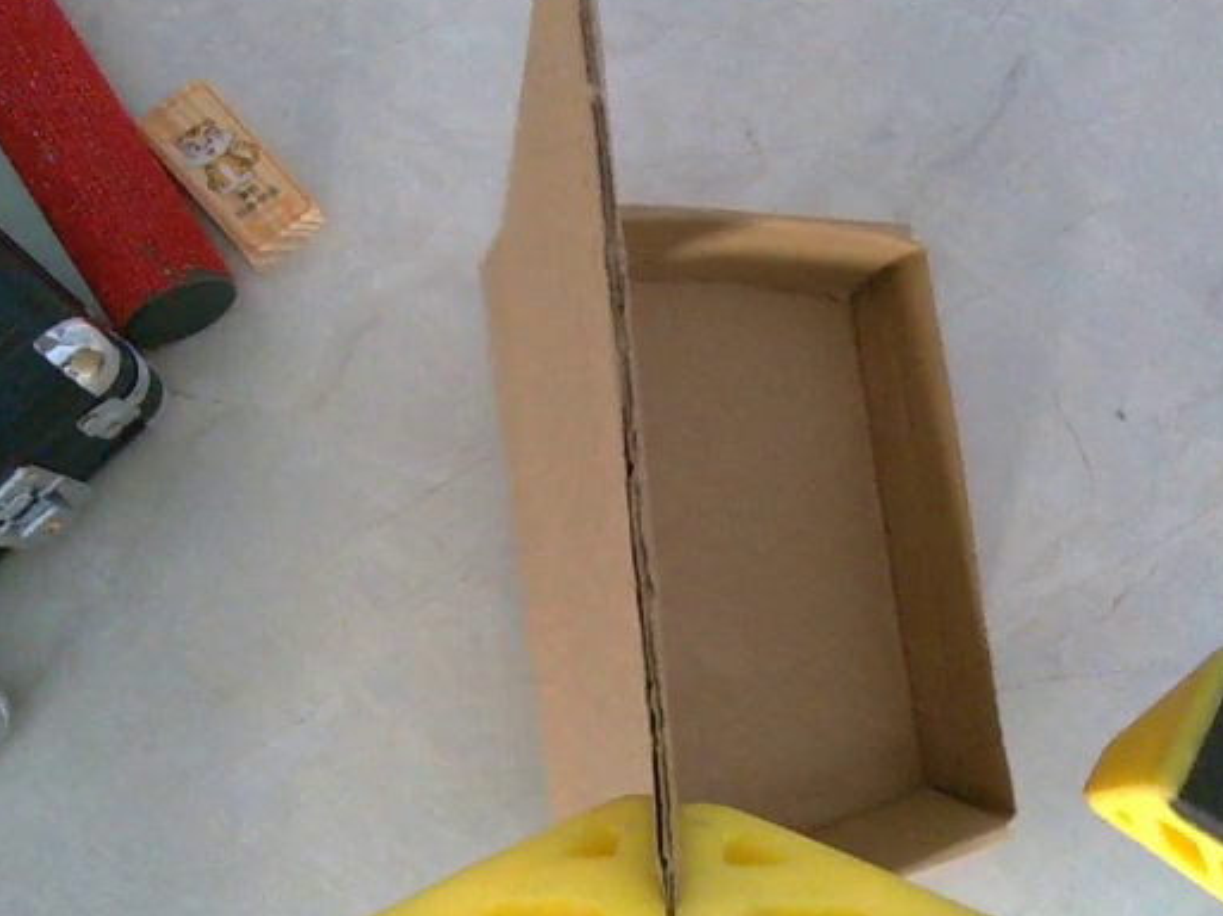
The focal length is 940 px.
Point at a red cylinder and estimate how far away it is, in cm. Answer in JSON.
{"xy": [139, 246], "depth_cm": 27.9}
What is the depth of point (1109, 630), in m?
0.36
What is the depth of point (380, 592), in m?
0.31
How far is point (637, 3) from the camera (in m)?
0.36
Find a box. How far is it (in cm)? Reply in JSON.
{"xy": [759, 642], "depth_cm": 32.1}
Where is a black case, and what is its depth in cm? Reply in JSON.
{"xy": [32, 397], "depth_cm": 24.4}
